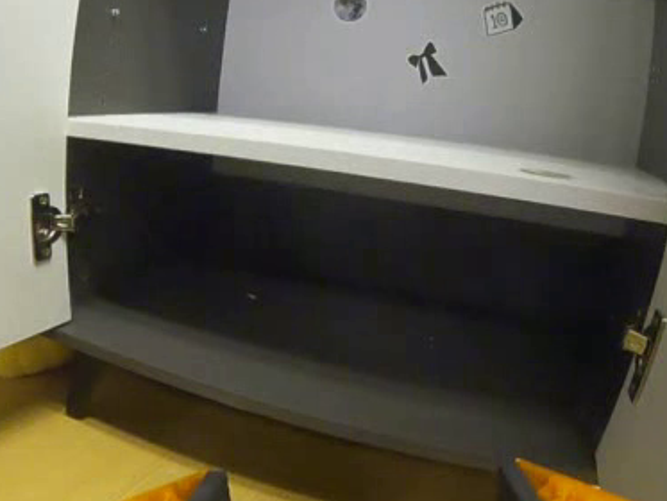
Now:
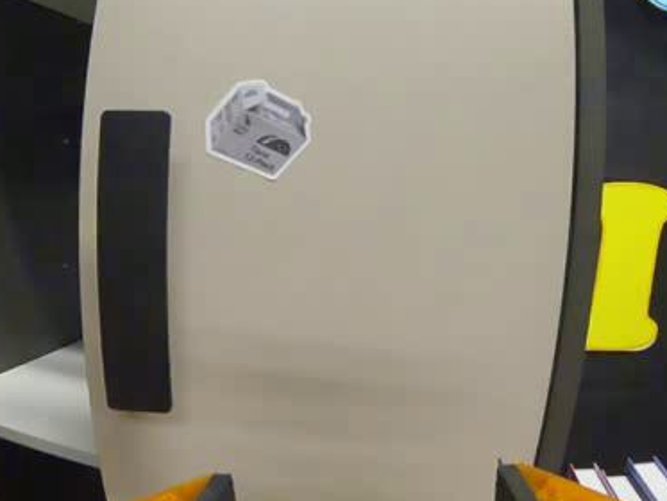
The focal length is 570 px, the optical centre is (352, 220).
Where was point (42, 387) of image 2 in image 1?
[172, 123]
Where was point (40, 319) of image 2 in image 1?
[175, 77]
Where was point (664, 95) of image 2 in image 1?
out of view
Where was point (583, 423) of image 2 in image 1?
out of view
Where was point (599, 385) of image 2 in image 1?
out of view
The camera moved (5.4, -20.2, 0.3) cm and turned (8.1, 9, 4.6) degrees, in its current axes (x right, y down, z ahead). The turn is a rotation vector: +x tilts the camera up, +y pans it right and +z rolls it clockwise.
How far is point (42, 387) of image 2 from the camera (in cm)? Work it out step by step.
Same point in image 1: (172, 123)
Lens distortion: too large to triangulate
Depth by eye ~ 48.0 cm
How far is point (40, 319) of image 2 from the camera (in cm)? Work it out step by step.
Same point in image 1: (175, 77)
Lens distortion: too large to triangulate
Depth by eye ~ 56.3 cm
